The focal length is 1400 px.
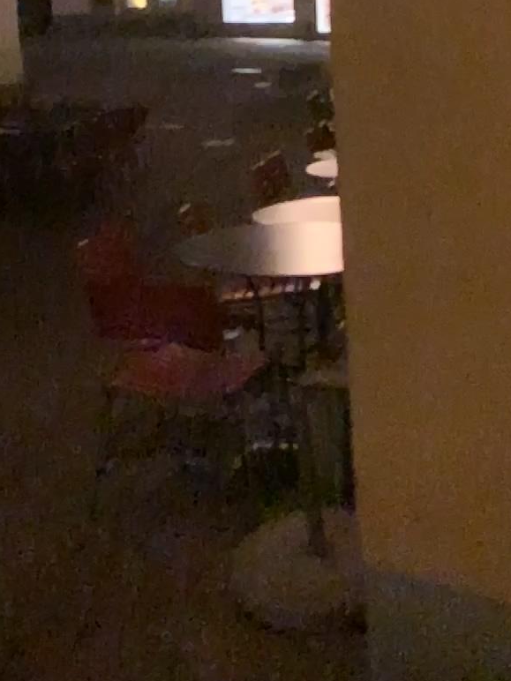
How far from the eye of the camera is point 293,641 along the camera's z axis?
3472 millimetres

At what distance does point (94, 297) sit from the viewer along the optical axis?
13.2 feet

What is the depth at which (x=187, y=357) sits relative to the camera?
4.03 meters

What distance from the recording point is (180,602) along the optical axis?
3803 mm

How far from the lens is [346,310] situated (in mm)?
2843

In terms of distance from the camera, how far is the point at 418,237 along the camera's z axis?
8.65 ft

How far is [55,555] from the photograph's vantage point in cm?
419

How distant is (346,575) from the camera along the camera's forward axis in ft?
11.4

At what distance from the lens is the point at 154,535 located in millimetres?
4317

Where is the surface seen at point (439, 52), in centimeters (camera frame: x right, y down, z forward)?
(33, -52, 250)
